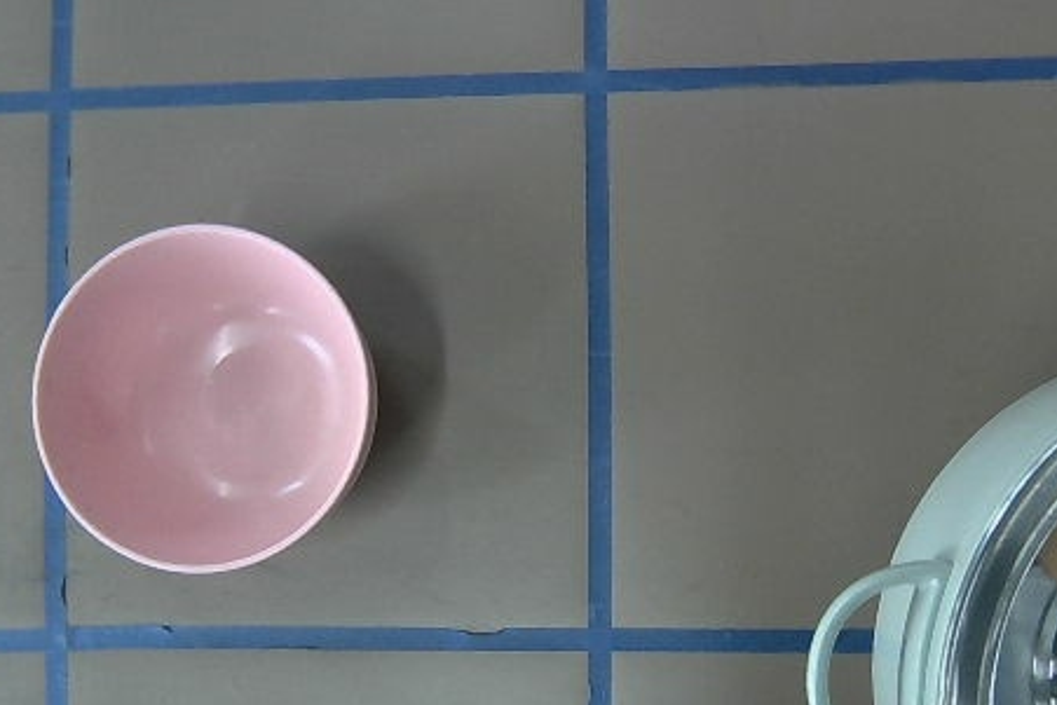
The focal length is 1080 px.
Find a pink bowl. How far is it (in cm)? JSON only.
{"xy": [205, 373], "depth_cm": 46.5}
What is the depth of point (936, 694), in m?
0.315
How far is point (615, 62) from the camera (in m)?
0.463
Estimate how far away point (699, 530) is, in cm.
45.5
